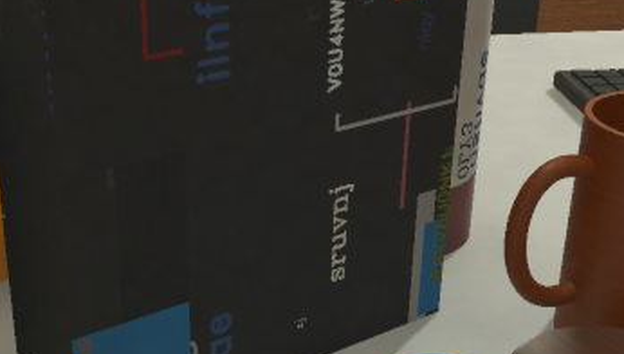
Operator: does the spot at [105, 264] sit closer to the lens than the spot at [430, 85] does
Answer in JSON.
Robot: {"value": true}
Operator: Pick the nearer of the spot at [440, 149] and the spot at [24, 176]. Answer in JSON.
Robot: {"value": "spot at [24, 176]"}
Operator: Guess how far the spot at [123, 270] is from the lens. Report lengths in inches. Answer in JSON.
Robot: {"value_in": 16.6}
